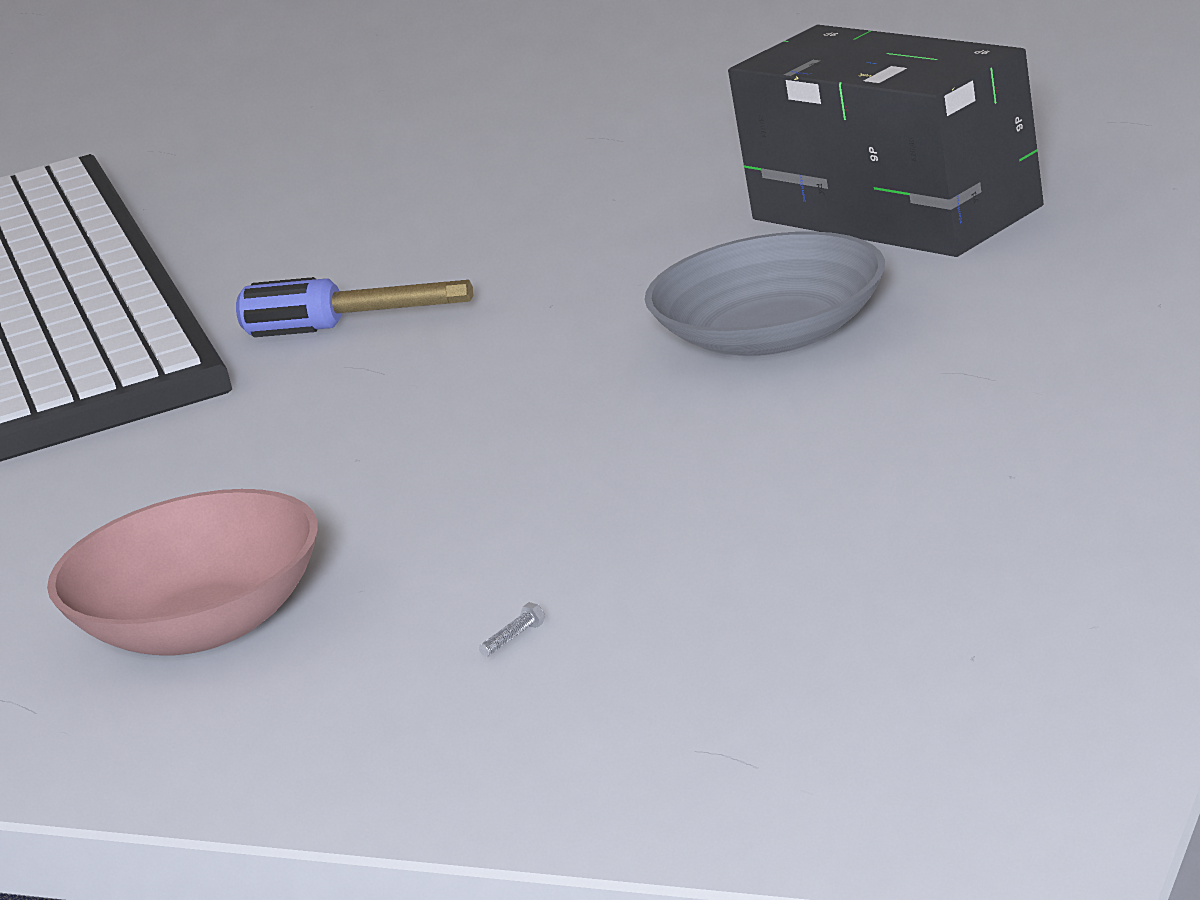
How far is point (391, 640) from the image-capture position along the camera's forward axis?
3.144 ft

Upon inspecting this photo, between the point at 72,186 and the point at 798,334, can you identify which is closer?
the point at 798,334

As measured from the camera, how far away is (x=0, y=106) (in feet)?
5.45

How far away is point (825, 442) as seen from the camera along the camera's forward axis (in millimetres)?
1038

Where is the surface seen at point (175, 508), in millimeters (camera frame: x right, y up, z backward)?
(-160, -22, -1027)

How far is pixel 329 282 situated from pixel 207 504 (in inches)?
8.78

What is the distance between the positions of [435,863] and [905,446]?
28.6 cm

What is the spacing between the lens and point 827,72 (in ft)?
3.93

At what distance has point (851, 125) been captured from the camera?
1189 mm

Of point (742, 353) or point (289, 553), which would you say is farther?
point (742, 353)

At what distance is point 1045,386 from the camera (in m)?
1.05

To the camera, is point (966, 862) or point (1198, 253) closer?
point (966, 862)

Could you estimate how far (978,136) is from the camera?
1.17 m

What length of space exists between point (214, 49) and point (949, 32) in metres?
0.49

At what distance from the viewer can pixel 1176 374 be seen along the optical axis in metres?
1.04

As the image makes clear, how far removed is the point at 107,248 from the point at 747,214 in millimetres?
318

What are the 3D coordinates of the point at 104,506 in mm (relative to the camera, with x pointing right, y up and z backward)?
(-201, -23, -1104)
